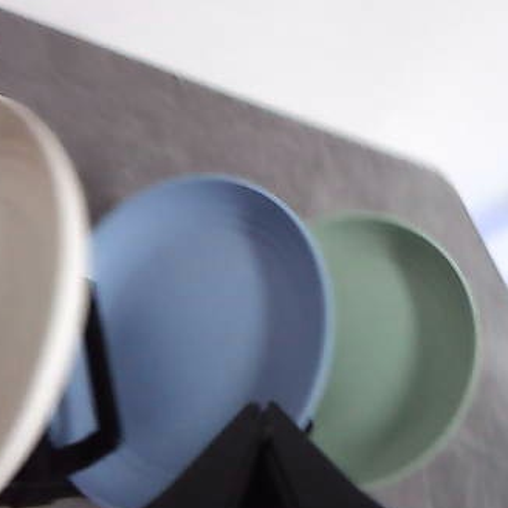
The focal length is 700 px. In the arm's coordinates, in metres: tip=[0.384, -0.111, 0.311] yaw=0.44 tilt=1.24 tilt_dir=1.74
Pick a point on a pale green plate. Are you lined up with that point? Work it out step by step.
Pale green plate: pixel (405, 338)
Going straight down, the gripper lands: below the image
Error right in the image ≈ 0.242 m
Error up in the image ≈ 0.248 m
Image right, in the arm's axes = (cos(yaw), sin(yaw)) = (cos(0.44), sin(0.44)) = (0.905, 0.426)
Image up, in the arm's axes = (-sin(yaw), cos(yaw)) = (-0.426, 0.905)
Move = error right × image right + error up × image up = 0.242 × (0.905, 0.426) + 0.248 × (-0.426, 0.905) = (0.113, 0.328) m
Target = tip + move = (0.384, -0.111) + (0.113, 0.328) = (0.497, 0.217) m
Distance to move = √(0.113² + 0.328²) = 0.347 m
Lined up (within 0.02 m)? 0.347 ≥ 0.02, so no
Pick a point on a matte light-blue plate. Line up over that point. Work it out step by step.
Matte light-blue plate: pixel (205, 332)
Going straight down, the gripper lands: below the image
Error right in the image ≈ 0.100 m
Error up in the image ≈ 0.204 m
Image right, in the arm's axes = (cos(yaw), sin(yaw)) = (cos(0.44), sin(0.44)) = (0.905, 0.426)
Image up, in the arm's axes = (-sin(yaw), cos(yaw)) = (-0.426, 0.905)
Move = error right × image right + error up × image up = 0.100 × (0.905, 0.426) + 0.204 × (-0.426, 0.905) = (0.004, 0.227) m
Target = tip + move = (0.384, -0.111) + (0.004, 0.227) = (0.388, 0.116) m
Distance to move = √(0.004² + 0.227²) = 0.227 m
Lined up to begin with (within 0.02 m)? 0.227 ≥ 0.02, so no
